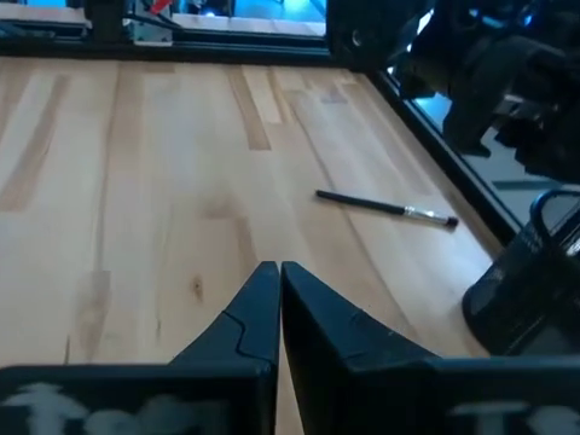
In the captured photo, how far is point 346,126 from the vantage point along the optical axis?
0.473 m

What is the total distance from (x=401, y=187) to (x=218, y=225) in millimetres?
193

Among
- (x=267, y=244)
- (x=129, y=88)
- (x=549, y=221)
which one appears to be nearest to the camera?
(x=549, y=221)

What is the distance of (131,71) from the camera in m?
0.476

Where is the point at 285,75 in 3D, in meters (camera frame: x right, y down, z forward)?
(-0.007, -0.197, 0.545)

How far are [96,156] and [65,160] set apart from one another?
0.087 ft

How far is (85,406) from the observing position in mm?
32

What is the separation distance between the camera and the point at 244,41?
1.863 ft

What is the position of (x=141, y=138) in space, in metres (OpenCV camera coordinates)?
(-0.151, -0.081, 0.386)

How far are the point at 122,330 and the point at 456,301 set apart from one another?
0.246 metres

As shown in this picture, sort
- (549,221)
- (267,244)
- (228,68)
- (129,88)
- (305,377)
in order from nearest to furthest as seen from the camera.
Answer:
(305,377) → (549,221) → (267,244) → (129,88) → (228,68)

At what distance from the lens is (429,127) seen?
0.481m

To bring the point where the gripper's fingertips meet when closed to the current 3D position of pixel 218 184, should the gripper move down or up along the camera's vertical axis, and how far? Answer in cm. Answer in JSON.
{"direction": "up", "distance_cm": 4.8}

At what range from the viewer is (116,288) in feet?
0.862

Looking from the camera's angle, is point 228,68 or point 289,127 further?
point 228,68

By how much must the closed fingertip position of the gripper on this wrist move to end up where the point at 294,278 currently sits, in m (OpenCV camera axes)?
(0.002, -0.003, -0.017)

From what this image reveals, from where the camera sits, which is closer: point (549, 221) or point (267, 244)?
point (549, 221)

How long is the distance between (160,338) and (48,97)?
0.322 m

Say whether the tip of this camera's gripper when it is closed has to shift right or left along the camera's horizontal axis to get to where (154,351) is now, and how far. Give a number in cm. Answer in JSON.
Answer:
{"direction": "left", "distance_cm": 8.4}

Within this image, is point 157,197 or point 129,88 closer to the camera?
point 157,197

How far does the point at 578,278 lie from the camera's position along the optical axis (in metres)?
0.231

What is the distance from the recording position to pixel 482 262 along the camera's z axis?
13.85 inches

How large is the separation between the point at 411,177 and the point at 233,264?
224 mm

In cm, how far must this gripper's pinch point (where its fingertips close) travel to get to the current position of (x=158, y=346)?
16.7

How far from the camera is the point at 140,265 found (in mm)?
280

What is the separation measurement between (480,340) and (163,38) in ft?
1.640

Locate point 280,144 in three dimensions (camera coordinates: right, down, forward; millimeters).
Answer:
(-11, -78, 422)
